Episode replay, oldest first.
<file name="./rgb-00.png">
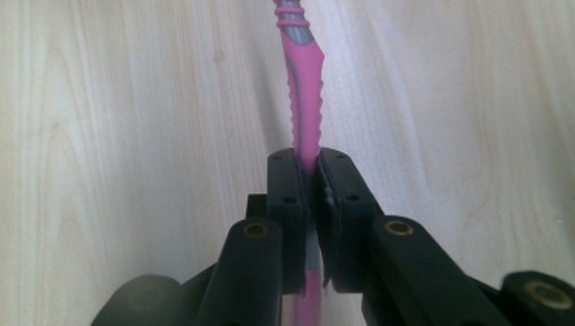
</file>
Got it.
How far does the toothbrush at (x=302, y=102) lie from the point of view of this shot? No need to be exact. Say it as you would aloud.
Four inches

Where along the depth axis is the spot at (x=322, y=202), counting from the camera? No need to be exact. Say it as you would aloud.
Four inches

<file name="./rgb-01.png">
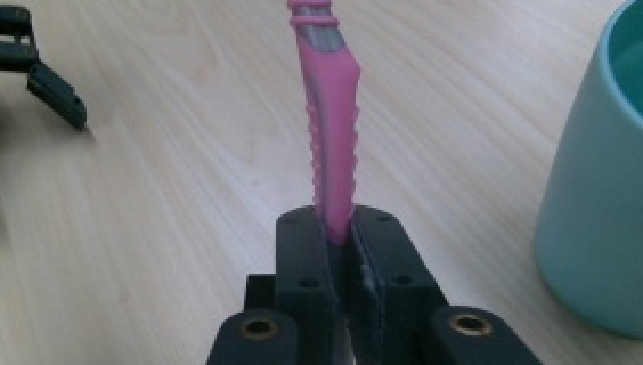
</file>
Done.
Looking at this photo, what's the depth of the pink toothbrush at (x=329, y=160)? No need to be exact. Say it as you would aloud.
Four inches

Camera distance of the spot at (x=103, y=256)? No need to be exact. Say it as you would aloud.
Nine inches

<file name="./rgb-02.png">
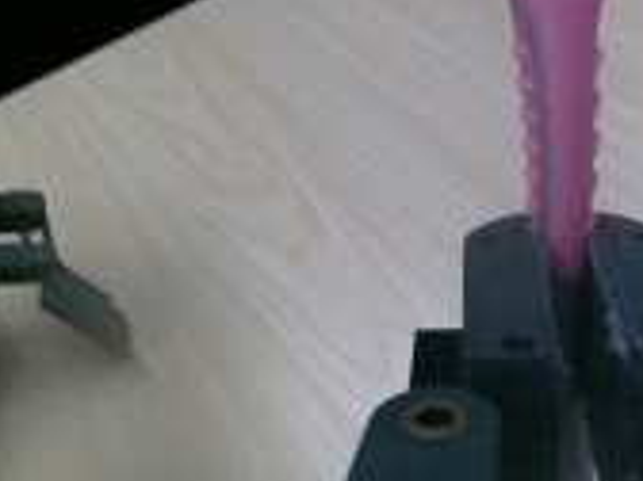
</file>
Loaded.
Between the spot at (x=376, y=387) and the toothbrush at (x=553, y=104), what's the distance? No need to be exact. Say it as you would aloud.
Eight inches

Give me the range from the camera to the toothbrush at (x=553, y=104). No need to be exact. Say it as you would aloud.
Four inches

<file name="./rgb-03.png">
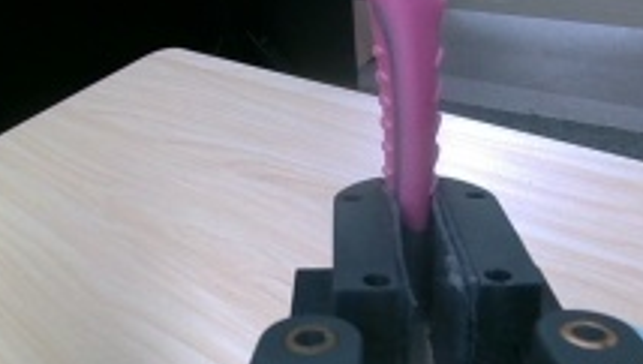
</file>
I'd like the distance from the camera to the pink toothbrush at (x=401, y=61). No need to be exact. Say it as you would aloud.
Four inches

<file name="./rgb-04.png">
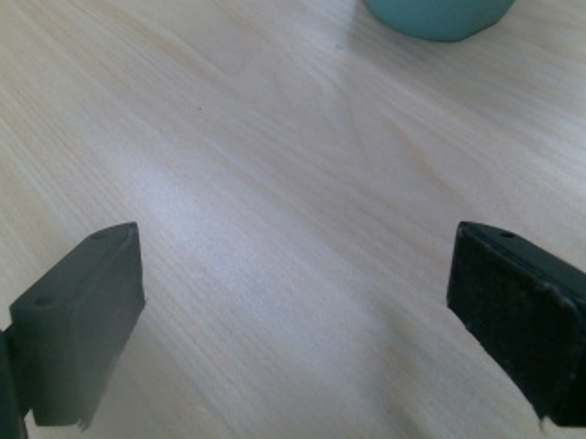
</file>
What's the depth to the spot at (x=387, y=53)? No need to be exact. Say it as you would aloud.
Seven inches

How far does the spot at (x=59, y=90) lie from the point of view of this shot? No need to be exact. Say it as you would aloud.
Six inches

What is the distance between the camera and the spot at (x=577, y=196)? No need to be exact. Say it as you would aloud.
Six inches

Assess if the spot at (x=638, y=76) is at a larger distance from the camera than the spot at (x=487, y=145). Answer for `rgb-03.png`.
Yes

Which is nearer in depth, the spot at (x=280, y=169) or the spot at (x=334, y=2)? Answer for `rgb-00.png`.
The spot at (x=280, y=169)

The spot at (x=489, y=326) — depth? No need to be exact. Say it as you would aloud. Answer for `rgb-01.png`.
Three inches

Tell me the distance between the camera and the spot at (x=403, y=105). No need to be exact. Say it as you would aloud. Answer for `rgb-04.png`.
Seven inches

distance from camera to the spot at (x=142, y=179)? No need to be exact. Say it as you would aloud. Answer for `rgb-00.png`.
Six inches

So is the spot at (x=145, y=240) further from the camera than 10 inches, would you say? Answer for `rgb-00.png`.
No

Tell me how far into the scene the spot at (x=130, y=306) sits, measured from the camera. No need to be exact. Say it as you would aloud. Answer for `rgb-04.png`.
Three inches

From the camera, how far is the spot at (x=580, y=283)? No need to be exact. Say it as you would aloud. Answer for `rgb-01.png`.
Seven inches

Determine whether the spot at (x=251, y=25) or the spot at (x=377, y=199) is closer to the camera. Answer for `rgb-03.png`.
The spot at (x=377, y=199)

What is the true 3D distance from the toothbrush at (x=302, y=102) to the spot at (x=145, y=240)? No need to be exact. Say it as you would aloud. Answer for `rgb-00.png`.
Four inches

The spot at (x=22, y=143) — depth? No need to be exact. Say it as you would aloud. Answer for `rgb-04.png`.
Six inches

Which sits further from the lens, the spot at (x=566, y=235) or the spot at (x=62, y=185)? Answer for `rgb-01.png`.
The spot at (x=62, y=185)

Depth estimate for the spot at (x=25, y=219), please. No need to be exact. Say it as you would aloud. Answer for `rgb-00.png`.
Six inches

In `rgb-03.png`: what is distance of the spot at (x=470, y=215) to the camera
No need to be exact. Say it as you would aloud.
Four inches

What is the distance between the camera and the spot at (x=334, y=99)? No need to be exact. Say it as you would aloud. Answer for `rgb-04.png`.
Seven inches

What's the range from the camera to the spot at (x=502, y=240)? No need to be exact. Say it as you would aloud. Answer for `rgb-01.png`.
Nine inches

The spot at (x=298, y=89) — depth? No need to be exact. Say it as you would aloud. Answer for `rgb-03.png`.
Twenty-one inches

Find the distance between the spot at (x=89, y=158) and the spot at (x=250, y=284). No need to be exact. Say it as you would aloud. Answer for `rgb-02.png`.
Seven inches

